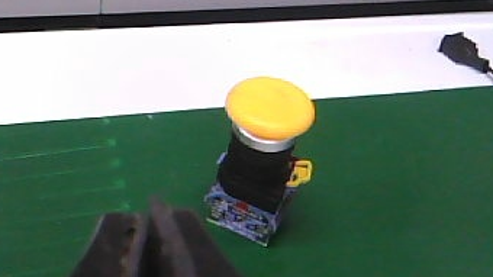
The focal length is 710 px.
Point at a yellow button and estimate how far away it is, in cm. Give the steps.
Pixel: (273, 109)
Opposite edges: (226, 108), (313, 108)
Apparent size = 313 - 226 = 87 px
Real size: about 3.8 cm
Depth = focal length * real size / apparent size = 710 * 3.8 / 87 = 31.0 cm
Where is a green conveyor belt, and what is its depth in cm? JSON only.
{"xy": [450, 203], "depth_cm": 36.4}
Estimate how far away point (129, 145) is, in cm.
38.5
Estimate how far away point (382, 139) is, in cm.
39.9
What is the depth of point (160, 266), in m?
0.108
